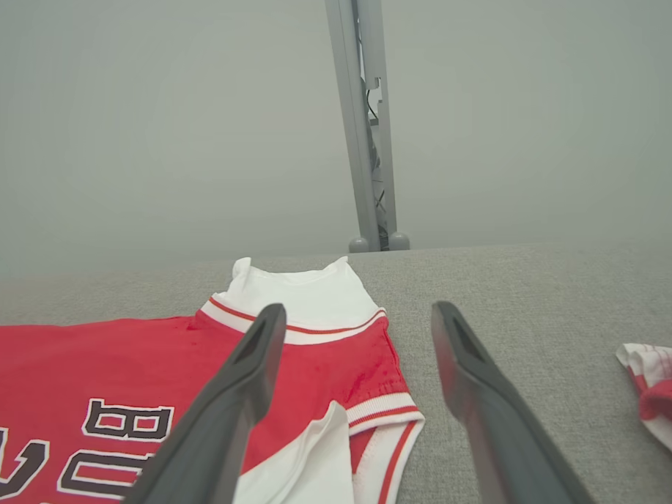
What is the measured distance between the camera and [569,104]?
1.749ft

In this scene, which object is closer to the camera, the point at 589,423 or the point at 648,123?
the point at 589,423

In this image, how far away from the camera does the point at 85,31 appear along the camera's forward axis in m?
0.601

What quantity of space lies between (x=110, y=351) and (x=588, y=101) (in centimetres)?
67.1

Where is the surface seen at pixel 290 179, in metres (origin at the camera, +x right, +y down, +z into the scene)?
(-0.080, -0.127, 0.660)

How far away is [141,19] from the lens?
583 millimetres

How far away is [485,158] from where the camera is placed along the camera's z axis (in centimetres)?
59.1

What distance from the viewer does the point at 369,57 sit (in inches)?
22.17

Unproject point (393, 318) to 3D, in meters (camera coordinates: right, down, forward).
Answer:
(0.045, 0.052, 0.278)

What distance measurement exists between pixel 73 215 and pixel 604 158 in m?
0.975

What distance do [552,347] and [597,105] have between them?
47.6cm

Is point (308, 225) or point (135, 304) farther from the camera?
point (308, 225)

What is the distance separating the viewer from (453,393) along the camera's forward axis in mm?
84

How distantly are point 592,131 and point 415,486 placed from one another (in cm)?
59.6

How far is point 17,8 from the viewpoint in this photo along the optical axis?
59.8cm

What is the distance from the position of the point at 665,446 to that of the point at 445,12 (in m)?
0.557

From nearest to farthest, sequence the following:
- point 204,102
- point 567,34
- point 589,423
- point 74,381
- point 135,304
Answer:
point 589,423
point 74,381
point 135,304
point 567,34
point 204,102

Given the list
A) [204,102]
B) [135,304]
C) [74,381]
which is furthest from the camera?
[204,102]

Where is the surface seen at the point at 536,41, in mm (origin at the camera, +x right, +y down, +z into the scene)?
(280, -294, 508)

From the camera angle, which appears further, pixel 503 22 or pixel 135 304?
pixel 503 22

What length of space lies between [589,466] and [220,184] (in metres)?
0.660

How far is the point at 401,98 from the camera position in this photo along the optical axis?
22.72 inches

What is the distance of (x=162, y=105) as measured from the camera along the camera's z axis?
2.089ft
